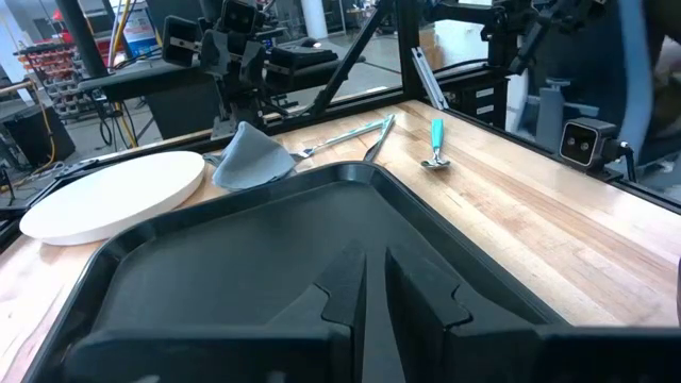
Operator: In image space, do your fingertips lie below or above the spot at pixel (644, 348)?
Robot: above
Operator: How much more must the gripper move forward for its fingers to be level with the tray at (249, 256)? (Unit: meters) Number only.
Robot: 0.218
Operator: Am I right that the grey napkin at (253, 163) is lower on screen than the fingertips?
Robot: no
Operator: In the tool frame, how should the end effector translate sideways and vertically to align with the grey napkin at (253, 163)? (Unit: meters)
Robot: left 0.142 and down 0.072
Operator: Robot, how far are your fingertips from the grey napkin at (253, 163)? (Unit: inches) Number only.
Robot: 16.5
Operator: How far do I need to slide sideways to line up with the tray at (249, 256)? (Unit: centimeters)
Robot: left 10.9
